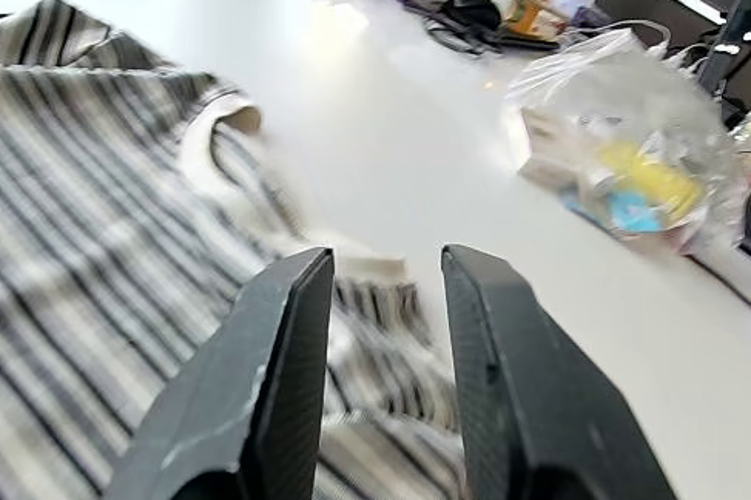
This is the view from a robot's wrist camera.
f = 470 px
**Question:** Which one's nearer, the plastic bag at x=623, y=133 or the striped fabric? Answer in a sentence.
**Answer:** The striped fabric is nearer the lens.

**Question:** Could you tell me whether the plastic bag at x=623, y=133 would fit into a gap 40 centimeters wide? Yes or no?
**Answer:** Yes.

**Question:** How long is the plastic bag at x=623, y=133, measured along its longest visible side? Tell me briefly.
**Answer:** Around 29.1 centimeters long.

